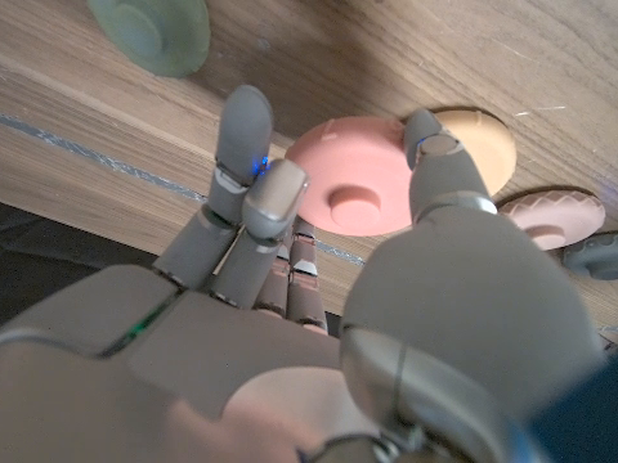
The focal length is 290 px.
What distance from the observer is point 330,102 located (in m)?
0.20

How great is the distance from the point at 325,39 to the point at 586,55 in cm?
13.1

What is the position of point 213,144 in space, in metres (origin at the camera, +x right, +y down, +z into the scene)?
(-0.083, -0.069, 0.246)

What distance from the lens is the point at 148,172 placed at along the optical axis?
298mm

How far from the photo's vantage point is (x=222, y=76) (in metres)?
0.19

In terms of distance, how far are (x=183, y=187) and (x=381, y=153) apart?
25.0cm

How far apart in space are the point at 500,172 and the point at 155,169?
301mm

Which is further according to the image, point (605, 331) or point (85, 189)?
point (605, 331)

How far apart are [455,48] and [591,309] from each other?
430 millimetres

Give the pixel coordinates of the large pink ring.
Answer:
(362,193)

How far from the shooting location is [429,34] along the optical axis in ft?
0.51

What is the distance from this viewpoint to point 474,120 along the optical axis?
0.587ft

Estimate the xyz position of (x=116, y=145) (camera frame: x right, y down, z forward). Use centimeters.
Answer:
(-18.4, -7.5, 26.8)

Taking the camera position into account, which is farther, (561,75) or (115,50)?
(115,50)

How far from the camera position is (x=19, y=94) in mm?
233

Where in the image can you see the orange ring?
[484,143]

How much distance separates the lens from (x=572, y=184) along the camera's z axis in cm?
22.3

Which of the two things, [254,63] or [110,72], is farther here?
[110,72]

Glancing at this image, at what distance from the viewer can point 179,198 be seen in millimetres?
331
